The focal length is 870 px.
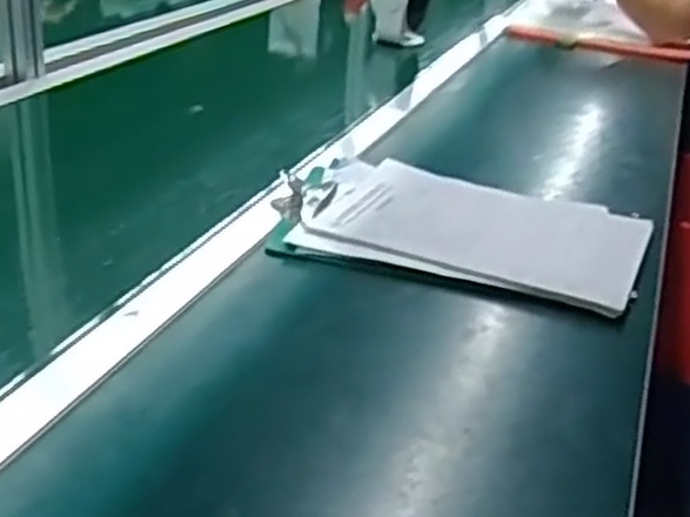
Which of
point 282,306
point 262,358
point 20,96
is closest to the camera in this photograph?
point 262,358

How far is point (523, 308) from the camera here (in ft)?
2.347

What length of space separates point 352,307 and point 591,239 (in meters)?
0.270

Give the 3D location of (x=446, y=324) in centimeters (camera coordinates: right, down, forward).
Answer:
(8.0, 5.4, 69.7)

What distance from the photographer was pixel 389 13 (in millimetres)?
1562

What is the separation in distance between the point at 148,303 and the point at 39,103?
658 mm

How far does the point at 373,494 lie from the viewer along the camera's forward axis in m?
0.518

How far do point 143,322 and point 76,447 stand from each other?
15.8 centimetres

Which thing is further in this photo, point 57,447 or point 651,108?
point 651,108

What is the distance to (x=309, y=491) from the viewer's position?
517 mm

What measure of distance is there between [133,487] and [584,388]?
0.330 metres

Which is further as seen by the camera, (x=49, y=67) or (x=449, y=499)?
(x=49, y=67)

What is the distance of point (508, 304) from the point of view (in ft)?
2.357

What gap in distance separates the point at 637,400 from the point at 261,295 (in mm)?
297

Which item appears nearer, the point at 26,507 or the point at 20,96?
the point at 26,507

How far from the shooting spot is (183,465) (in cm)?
51.9

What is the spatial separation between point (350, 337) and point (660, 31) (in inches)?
50.73

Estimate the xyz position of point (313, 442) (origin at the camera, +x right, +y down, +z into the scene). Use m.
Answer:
(-0.021, 0.121, 0.561)

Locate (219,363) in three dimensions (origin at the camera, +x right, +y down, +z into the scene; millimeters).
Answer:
(-91, 76, 617)

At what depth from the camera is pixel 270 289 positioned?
718 millimetres

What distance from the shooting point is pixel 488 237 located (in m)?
0.833

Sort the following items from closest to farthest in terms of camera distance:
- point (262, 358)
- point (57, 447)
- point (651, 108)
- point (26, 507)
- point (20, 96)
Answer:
1. point (26, 507)
2. point (57, 447)
3. point (262, 358)
4. point (20, 96)
5. point (651, 108)

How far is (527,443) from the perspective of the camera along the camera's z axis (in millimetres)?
568
